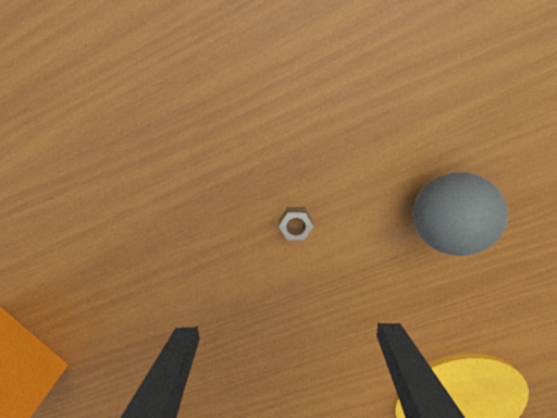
Relative to the camera, the surface at <284, 353> sits at a depth of 22.1 cm.
The estimated depth of the coaster near <480, 385> from the camera is 22.5 cm.
The camera sees the ball near <460, 213> at a depth of 13.9 cm.
